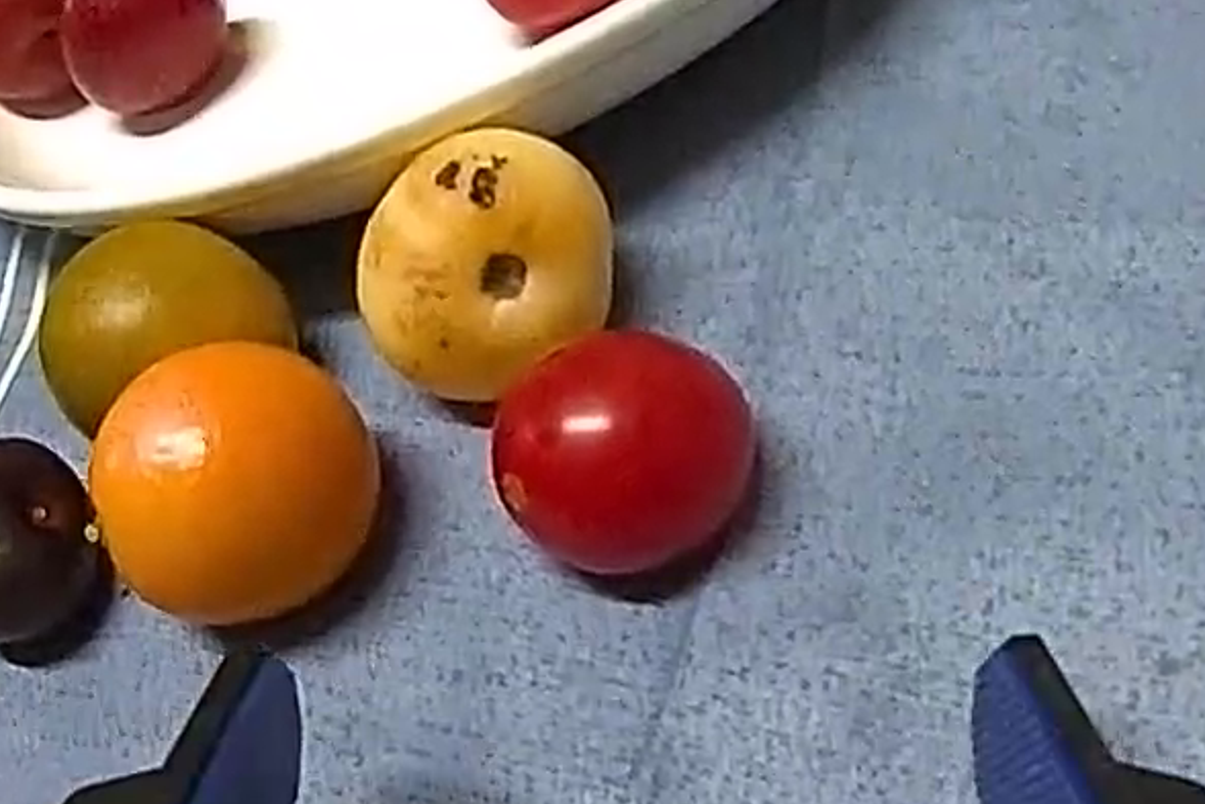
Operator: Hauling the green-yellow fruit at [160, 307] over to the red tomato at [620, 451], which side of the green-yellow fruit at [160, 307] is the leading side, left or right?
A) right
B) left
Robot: A) right
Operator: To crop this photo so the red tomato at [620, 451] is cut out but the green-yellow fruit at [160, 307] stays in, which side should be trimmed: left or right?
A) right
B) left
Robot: A) right
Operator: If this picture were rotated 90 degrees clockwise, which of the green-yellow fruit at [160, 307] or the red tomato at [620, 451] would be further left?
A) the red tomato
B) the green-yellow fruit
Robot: A) the red tomato
